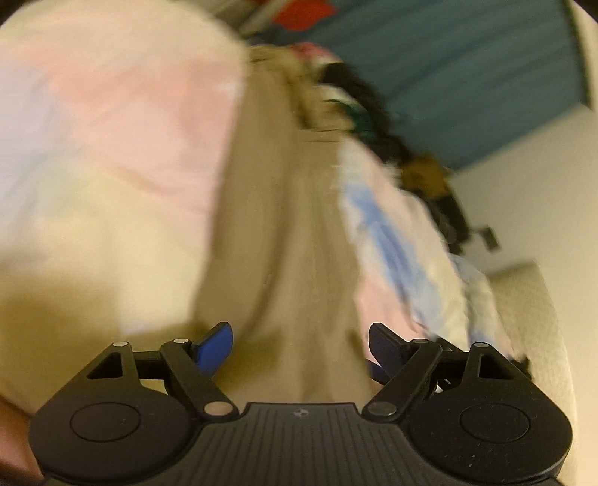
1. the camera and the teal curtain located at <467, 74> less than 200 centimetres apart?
yes
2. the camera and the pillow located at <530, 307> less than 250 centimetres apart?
yes
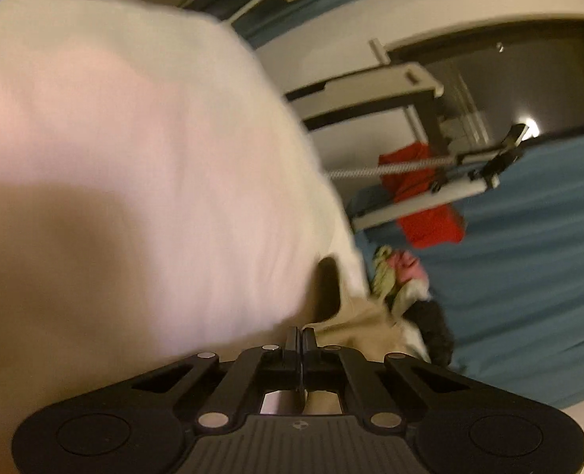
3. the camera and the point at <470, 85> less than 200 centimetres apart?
yes
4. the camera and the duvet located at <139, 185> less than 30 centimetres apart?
yes
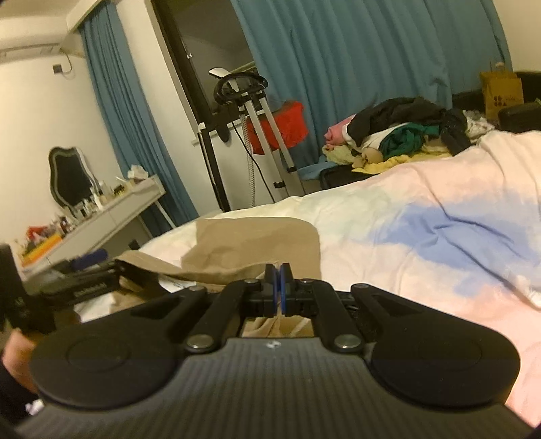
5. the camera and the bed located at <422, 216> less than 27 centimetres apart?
no
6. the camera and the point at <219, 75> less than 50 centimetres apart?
no
